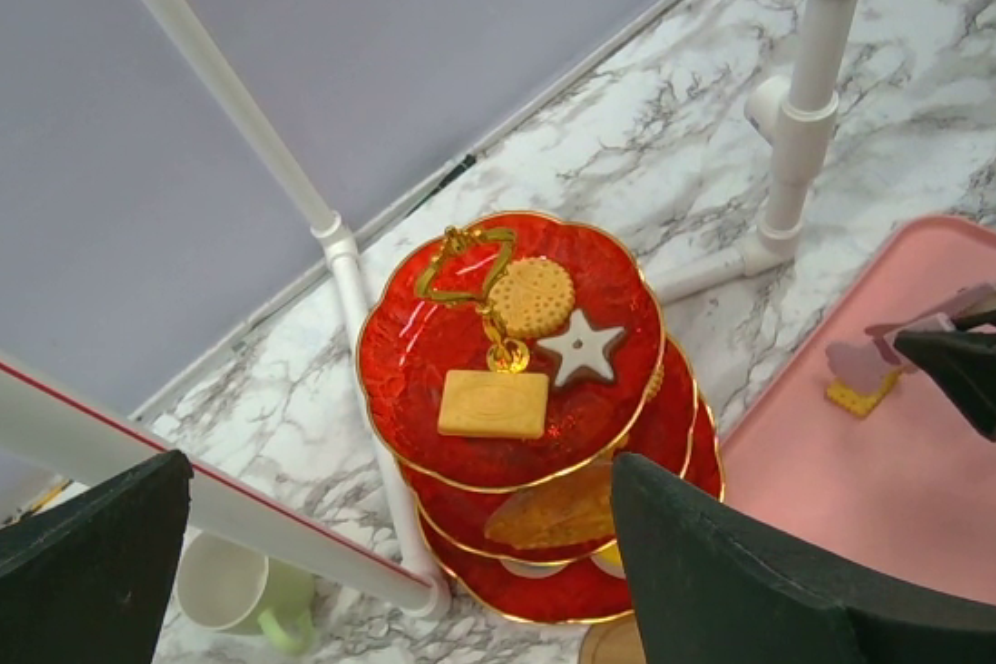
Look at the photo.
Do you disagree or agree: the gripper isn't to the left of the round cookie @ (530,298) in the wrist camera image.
disagree
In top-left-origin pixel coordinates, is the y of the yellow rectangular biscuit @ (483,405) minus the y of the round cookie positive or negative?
positive
